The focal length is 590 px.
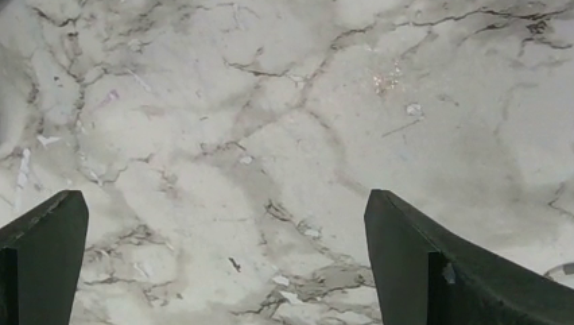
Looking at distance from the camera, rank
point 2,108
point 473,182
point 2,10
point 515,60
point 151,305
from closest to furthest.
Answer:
point 515,60, point 473,182, point 2,10, point 2,108, point 151,305

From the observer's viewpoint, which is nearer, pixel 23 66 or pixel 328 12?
pixel 328 12

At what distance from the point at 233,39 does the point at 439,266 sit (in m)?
0.169

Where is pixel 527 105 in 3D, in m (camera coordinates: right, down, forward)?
(0.083, -0.020, 0.207)

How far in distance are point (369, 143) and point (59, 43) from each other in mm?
164

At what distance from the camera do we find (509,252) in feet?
0.775

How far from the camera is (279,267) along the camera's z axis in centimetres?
29.4

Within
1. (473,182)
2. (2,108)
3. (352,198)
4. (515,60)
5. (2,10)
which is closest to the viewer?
(515,60)

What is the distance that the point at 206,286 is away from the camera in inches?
12.76

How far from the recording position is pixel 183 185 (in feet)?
0.971

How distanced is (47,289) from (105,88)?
0.607ft

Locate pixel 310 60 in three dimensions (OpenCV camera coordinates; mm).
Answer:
(9, -41, 233)

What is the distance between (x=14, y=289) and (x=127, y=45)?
187mm

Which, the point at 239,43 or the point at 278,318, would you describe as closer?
the point at 239,43

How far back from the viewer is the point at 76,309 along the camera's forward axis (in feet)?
1.294

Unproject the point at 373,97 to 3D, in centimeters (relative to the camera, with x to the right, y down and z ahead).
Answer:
(3.3, -2.5, 22.9)

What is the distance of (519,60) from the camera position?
0.658 ft

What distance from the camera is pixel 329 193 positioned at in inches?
10.24

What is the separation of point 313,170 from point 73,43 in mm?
136

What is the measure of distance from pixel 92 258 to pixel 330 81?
0.208 metres

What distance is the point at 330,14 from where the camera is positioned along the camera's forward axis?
220 millimetres

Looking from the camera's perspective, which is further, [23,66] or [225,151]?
[23,66]

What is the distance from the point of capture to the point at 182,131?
0.279 m
